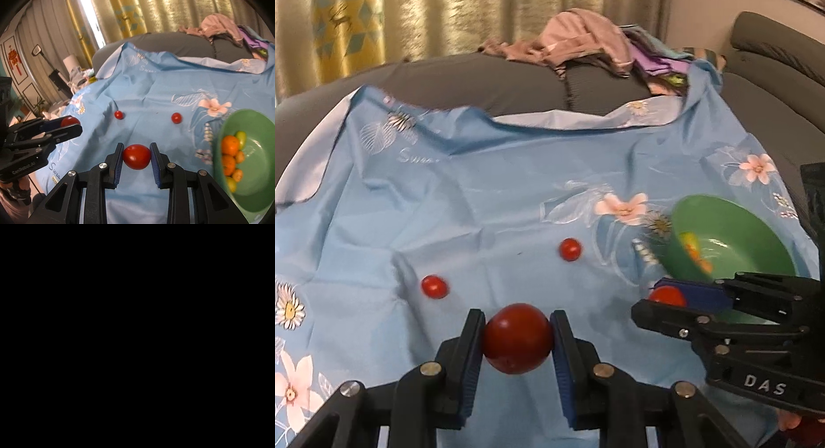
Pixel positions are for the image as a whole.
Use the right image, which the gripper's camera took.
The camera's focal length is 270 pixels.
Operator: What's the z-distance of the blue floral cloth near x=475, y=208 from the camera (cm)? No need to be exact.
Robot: 37 cm
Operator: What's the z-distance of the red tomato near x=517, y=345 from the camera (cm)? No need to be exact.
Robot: 10 cm
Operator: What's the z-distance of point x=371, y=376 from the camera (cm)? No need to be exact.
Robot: 18 cm
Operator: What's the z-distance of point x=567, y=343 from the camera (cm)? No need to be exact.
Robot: 9 cm
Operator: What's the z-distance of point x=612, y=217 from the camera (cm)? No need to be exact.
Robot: 36 cm
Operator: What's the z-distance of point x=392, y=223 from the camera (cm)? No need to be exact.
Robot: 34 cm
